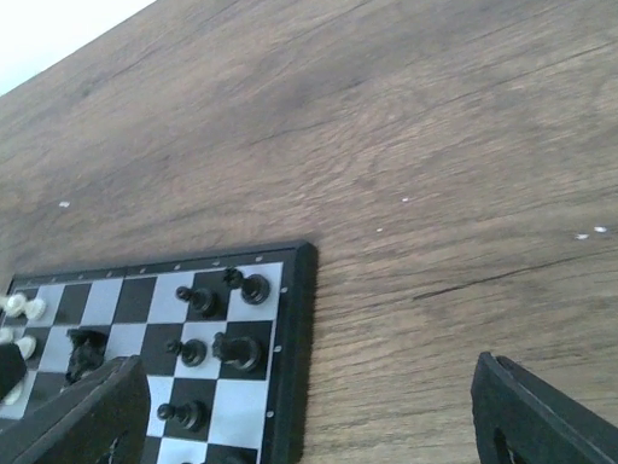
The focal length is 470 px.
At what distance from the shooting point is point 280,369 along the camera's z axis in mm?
242

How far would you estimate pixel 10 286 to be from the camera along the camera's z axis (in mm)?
389

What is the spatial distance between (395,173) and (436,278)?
0.229 ft

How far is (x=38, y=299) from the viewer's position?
1.167 ft

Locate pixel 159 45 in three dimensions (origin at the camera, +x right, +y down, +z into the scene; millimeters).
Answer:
(-151, -189, 468)

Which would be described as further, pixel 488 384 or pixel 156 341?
pixel 156 341

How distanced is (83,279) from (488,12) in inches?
13.13

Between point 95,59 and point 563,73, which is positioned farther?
point 95,59

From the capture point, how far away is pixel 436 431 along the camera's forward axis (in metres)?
0.213

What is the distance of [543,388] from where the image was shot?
78 millimetres

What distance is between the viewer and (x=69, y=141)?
47.5 centimetres

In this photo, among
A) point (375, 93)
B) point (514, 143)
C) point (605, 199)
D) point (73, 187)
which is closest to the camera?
point (605, 199)

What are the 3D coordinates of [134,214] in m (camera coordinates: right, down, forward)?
(-0.141, -0.014, 0.377)

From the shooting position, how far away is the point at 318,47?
353 millimetres

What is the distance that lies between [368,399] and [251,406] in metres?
0.059

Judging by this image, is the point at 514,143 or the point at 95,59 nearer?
the point at 514,143

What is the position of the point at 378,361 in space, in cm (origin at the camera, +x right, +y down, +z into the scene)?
(3.5, 6.5, 23.7)

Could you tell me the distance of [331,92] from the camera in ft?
1.074

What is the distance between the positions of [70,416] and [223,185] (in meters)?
0.281

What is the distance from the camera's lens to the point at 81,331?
12.15 inches

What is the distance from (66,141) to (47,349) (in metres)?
0.238

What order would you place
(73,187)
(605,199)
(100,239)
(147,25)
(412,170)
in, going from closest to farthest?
(605,199), (412,170), (100,239), (73,187), (147,25)

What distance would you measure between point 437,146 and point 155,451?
231mm
